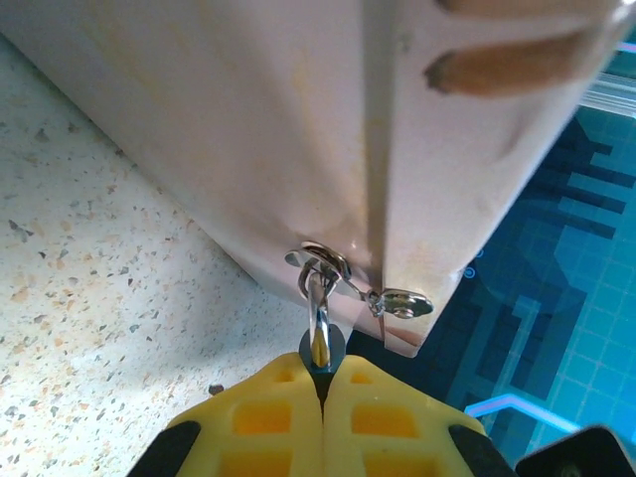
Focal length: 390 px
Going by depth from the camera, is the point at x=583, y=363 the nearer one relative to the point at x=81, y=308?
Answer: No.
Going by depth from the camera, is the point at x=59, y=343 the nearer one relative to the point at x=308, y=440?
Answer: No.
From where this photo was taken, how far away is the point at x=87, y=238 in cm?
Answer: 10.6 cm.
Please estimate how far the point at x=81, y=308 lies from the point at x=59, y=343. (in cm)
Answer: 1.1 cm.
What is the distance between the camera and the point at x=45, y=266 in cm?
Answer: 9.8 cm.
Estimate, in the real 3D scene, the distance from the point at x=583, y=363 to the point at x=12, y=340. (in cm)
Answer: 68.1 cm.
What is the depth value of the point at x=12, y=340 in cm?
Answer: 9.7 cm.
